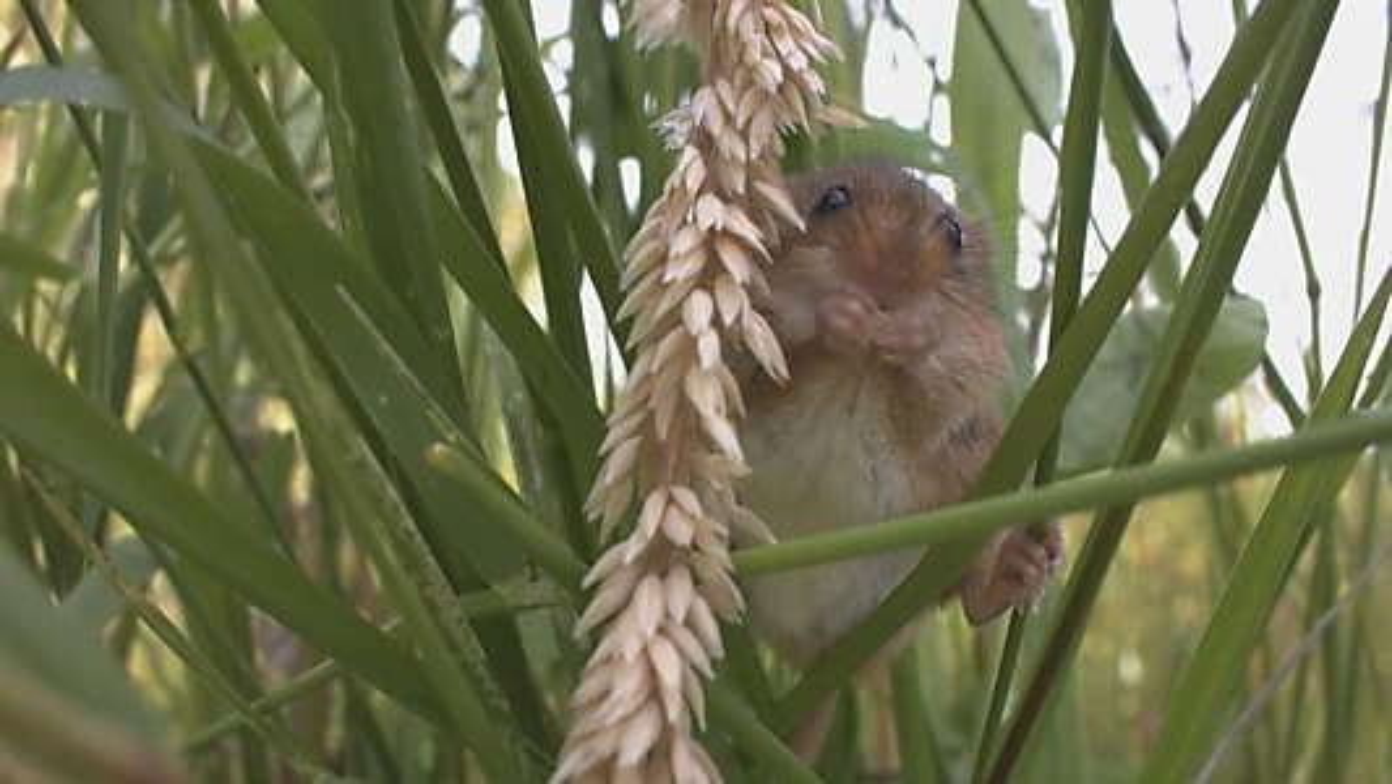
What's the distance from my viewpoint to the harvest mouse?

0.184 m

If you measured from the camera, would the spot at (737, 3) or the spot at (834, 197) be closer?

The spot at (737, 3)

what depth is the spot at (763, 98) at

0.122 m

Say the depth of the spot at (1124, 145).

0.176 m

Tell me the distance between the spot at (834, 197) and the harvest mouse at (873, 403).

0.022 m

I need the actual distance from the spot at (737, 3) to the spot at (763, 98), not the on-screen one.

0.006 m

